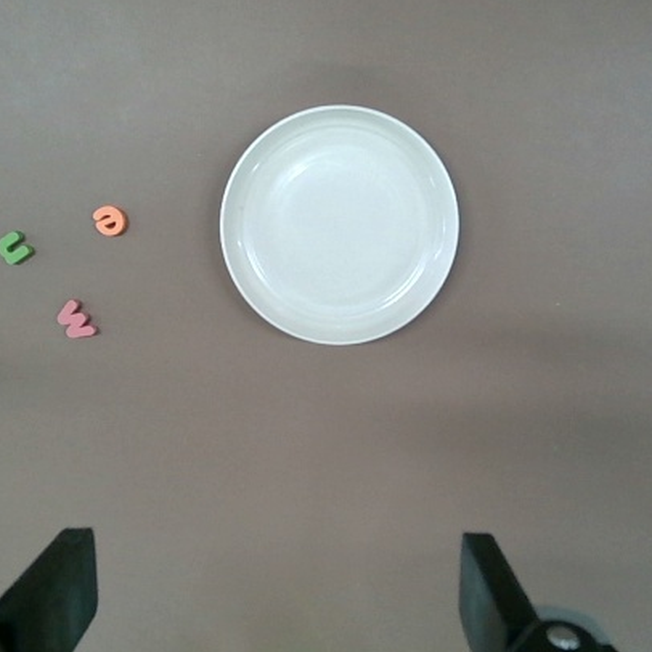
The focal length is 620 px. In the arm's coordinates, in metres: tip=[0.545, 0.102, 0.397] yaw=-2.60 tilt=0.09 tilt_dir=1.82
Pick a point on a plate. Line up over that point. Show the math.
Plate: at (341, 222)
Spot straight below the gripper: (320, 296)
Offset right in the image ≈ 0.018 m
Offset up in the image ≈ 0.065 m
Image right, in the arm's axes = (cos(yaw), sin(yaw)) = (cos(-2.60), sin(-2.60)) = (-0.857, -0.516)
Image up, in the arm's axes = (-sin(yaw), cos(yaw)) = (0.516, -0.857)
Move = offset right × image right + offset up × image up = 0.018 × (-0.857, -0.516) + 0.065 × (0.516, -0.857) = (0.018, -0.065) m
Goal = tip + move = (0.545, 0.102) + (0.018, -0.065) = (0.563, 0.037) m
Length of the move = √(0.018² + (-0.065)²) = 0.067 m
Lined up before the move (within 0.02 m)? 0.067 ≥ 0.02, so no
